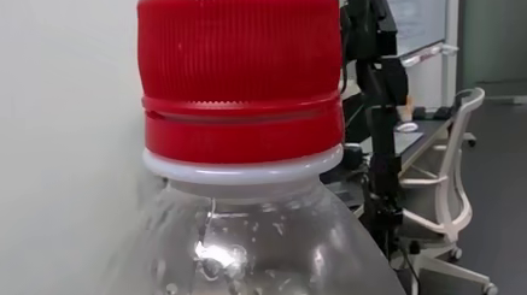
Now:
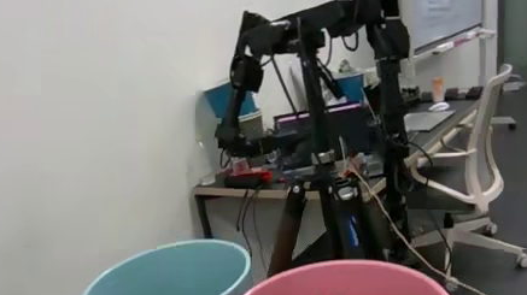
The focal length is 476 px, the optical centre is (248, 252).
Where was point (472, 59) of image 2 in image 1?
[434, 74]
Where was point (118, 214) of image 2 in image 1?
[56, 245]
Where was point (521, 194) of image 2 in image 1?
[484, 216]
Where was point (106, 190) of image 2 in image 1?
[41, 218]
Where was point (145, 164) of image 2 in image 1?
[88, 186]
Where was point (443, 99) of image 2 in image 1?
[411, 119]
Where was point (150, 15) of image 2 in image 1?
[96, 17]
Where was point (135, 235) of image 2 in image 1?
[76, 267]
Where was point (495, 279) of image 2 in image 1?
out of view
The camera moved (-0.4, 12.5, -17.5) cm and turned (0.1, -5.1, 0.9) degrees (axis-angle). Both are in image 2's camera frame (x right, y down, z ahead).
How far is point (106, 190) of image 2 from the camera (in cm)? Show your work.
In image 1: (41, 218)
Lens distortion: small
Without the rotation = (41, 218) rotated by (-0.1, 5.1, -0.9) degrees = (89, 223)
Parallax in y = 223 - 190 = 33 px
Pixels from centre = 223 - 252 = -29 px
Depth = (focal length × move down - pixels from centre × move ahead) / parallax = (476 × 12.5 - (-29) × (-17.5)) / 33 = (5950 - 507.5) / 33 = 5442.5 / 33 = 164.9 cm
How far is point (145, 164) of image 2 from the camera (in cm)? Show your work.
In image 1: (88, 186)
Lens distortion: small
Without the rotation = (88, 186) rotated by (-0.1, 5.1, -0.9) degrees = (133, 191)
Parallax in y = 191 - 164 = 27 px
Pixels from centre = 191 - 252 = -61 px
Depth = (focal length × move down - pixels from centre × move ahead) / parallax = (476 × 12.5 - (-61) × (-17.5)) / 27 = (5950 - 1067.5) / 27 = 4882.5 / 27 = 180.8 cm
